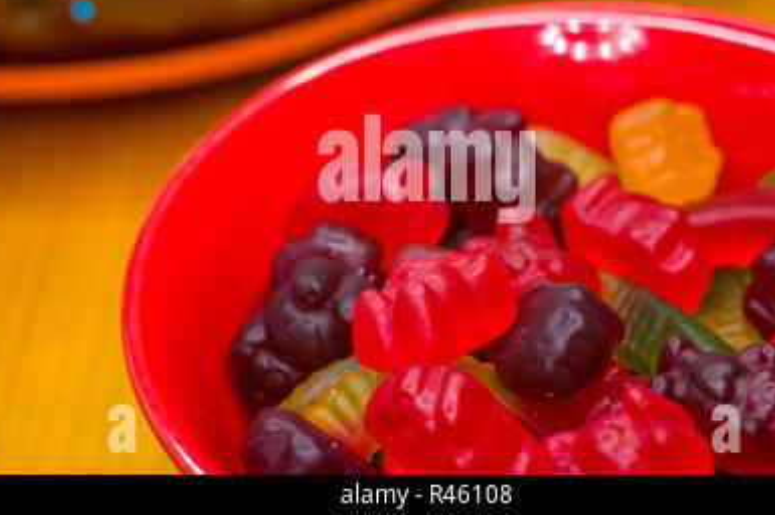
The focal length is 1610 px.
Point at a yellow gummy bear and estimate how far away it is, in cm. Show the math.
Location: (665, 151)
Opposite edges: (616, 115), (715, 188)
Size in the image = √((715 − 616)² + (188 − 115)²) = 123 px
Actual size ≈ 1.6 cm
Distance = focal length × actual size / size in the image = 1610 × 1.6 / 123 = 20.9 cm
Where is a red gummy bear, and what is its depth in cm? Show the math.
Location: (629, 441)
Opposite edges: (534, 453), (701, 435)
Size in the image = √((701 − 534)² + (453 − 435)²) = 168 px
Actual size ≈ 1.7 cm
Distance = focal length × actual size / size in the image = 1610 × 1.7 / 168 = 16.3 cm
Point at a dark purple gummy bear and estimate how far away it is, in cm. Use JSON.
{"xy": [755, 399], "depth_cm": 16.6}
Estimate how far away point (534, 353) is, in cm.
17.3
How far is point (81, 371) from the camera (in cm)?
24.3
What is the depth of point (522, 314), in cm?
17.9
